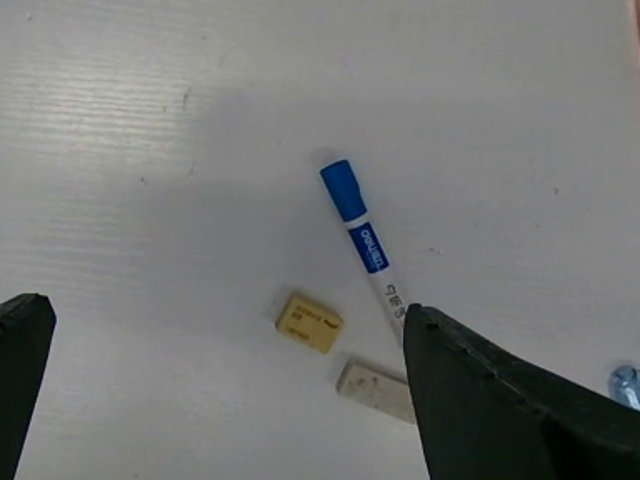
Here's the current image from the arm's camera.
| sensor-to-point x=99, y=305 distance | 35 cm |
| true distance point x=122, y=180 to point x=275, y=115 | 9 cm |
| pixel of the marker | x=362, y=240 |
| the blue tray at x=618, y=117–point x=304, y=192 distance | no blue tray in view |
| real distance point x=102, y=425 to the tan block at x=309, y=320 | 13 cm |
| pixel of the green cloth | no green cloth in this image |
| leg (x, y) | not in the image |
